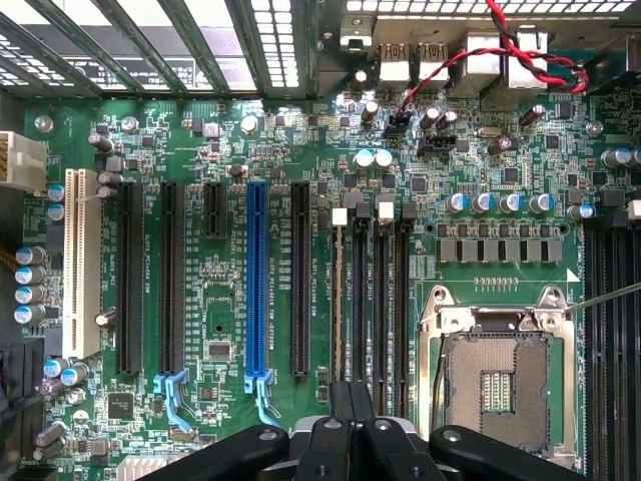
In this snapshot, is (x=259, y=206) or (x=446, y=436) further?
(x=259, y=206)

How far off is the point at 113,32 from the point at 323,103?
0.110 m

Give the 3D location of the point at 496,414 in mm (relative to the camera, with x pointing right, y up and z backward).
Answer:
(86, -83, -191)

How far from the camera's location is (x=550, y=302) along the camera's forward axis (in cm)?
19.3

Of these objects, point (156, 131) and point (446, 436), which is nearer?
point (446, 436)

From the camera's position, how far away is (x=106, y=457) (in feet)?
0.621

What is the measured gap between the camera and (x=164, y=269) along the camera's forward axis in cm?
18.6

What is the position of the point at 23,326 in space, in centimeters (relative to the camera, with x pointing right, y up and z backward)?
(-14.4, -3.9, -18.9)

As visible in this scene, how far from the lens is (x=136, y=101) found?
194 mm

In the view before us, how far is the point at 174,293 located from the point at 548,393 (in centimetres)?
18.8

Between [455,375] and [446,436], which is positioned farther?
[455,375]

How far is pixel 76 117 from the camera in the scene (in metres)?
0.193

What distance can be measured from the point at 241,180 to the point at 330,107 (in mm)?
57

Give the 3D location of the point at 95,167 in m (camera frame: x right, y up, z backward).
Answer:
(-0.109, 0.038, -0.191)

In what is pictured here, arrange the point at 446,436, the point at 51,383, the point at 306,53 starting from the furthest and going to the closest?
the point at 51,383 → the point at 306,53 → the point at 446,436

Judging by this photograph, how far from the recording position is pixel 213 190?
7.27 inches

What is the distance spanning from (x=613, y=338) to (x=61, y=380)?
266 mm

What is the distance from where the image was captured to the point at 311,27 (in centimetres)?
13.6

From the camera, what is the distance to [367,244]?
18.9 centimetres

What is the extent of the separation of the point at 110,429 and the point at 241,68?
181mm

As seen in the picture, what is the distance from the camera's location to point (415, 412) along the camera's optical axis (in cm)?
19.1

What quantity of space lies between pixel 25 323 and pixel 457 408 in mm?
214

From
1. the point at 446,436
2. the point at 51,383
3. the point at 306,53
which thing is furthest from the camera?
the point at 51,383
